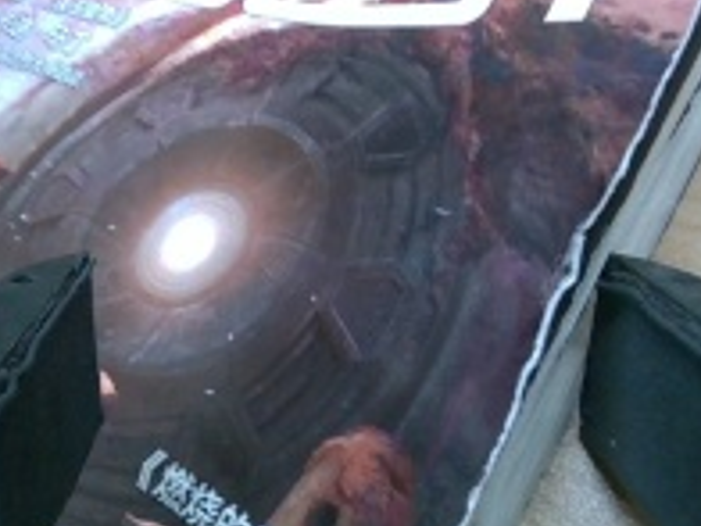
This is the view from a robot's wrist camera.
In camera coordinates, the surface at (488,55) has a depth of 11.9 centimeters.
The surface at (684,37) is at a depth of 10.4 centimeters.
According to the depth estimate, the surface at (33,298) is 8.2 centimeters from the camera.
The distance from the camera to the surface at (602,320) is 8.9 centimeters.
